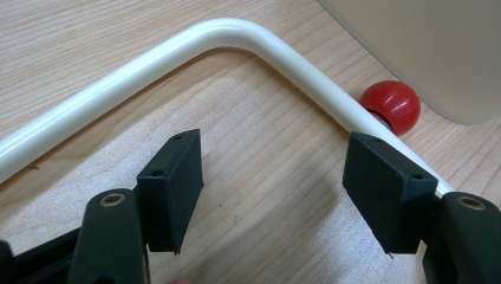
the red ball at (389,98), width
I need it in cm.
2.3

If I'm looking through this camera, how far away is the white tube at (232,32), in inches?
4.5

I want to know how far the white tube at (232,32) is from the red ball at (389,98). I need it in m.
0.073

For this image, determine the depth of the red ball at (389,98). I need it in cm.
10.6

